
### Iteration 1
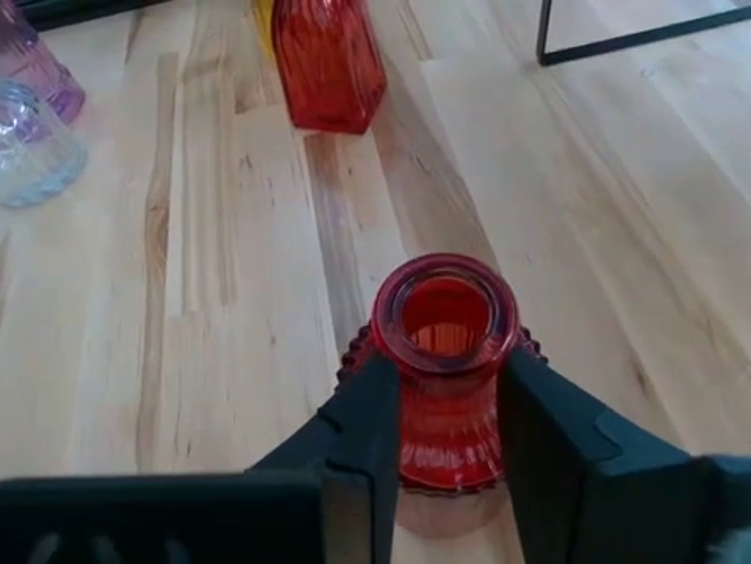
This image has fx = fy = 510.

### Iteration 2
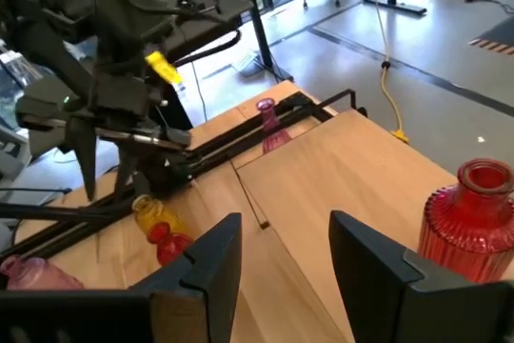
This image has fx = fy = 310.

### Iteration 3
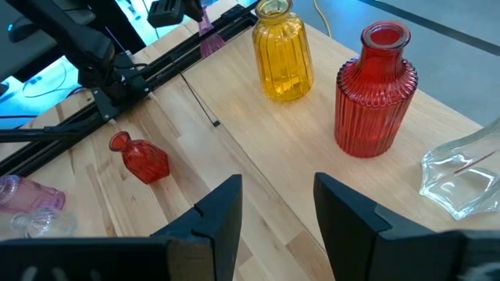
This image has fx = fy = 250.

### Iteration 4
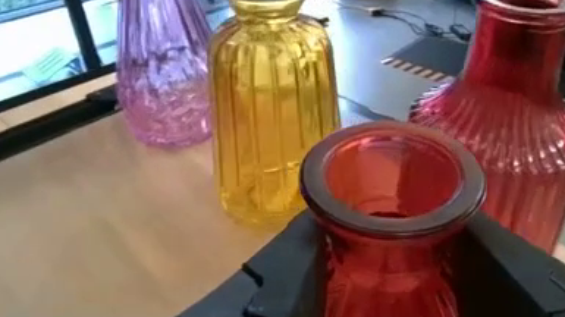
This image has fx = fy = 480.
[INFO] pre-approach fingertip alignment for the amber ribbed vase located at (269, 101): Left 4.2 cm, then up 0.4 cm
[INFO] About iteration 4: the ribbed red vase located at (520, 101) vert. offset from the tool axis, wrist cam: Up 2.0 cm
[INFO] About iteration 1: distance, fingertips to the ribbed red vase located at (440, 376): 1.0 cm
